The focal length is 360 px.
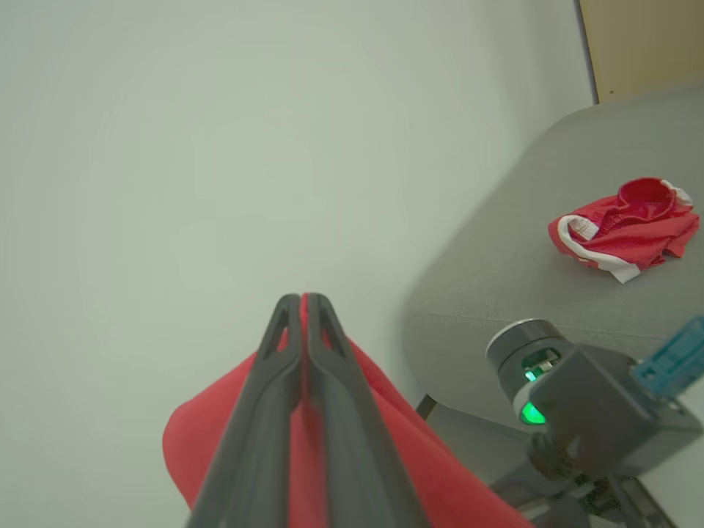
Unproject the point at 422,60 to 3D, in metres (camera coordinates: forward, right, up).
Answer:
(0.781, 0.154, 0.442)

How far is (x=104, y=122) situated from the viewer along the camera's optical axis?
369 millimetres

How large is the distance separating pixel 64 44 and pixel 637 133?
1070 millimetres

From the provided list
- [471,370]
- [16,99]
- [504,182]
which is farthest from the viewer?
[504,182]

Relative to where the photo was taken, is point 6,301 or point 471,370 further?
point 471,370

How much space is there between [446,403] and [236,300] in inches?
19.32

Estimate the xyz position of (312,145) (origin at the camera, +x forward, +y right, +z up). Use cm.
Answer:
(59.7, -6.6, 19.9)

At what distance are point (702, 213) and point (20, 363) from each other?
2.902ft

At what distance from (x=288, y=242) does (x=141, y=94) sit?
0.964ft

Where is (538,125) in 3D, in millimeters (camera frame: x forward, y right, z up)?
(1201, 603, 449)

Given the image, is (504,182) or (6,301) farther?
(504,182)

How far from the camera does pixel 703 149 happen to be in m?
0.655

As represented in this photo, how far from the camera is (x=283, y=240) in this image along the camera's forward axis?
0.577 metres

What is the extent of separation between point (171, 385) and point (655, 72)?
6.243ft

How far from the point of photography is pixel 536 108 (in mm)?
1185

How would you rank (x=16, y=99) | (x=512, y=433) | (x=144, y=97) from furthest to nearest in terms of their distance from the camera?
1. (x=512, y=433)
2. (x=144, y=97)
3. (x=16, y=99)

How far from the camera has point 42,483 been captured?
1.182 feet

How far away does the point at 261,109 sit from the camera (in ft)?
1.690

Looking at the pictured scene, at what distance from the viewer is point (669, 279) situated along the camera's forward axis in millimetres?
469

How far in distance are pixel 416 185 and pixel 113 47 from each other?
1.969 ft

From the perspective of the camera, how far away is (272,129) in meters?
0.533

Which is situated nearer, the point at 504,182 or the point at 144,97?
the point at 144,97

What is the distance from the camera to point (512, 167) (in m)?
1.085
